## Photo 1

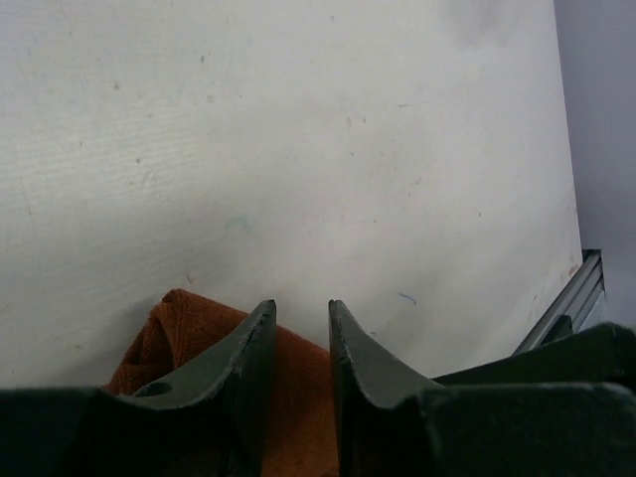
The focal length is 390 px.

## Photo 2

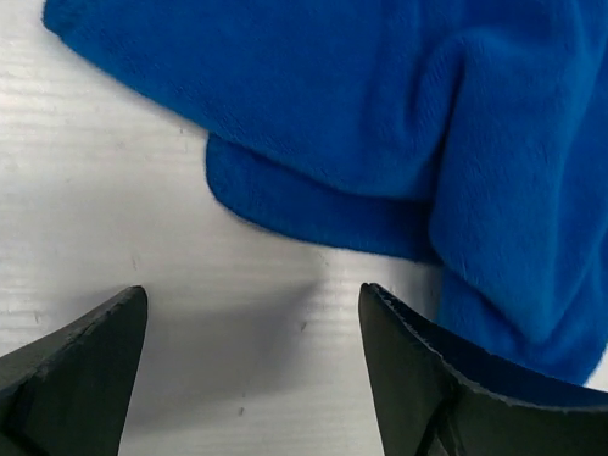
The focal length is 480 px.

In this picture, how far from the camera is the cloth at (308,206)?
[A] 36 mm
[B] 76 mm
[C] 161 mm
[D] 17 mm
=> C
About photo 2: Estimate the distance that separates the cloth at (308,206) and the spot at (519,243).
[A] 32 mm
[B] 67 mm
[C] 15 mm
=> B
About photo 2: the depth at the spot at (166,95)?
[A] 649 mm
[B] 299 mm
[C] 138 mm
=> C
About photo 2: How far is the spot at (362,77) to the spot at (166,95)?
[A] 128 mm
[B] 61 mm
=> B
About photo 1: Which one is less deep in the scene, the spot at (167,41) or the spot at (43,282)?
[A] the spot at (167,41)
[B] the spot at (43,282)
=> B
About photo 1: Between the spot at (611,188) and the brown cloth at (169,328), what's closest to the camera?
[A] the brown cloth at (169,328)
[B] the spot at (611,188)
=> A
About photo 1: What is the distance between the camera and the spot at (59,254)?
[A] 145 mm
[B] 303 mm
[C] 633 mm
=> A
